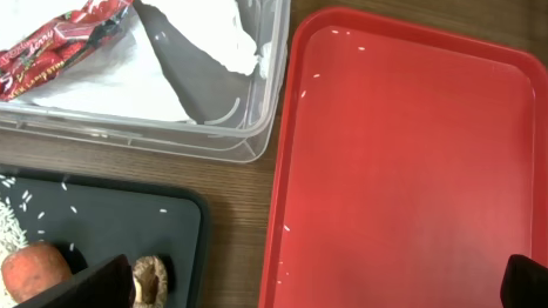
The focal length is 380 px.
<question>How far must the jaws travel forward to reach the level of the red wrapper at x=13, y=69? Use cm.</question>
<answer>19.9 centimeters.</answer>
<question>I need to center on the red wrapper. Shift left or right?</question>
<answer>Left.</answer>
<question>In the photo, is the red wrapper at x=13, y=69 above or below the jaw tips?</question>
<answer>Above.</answer>
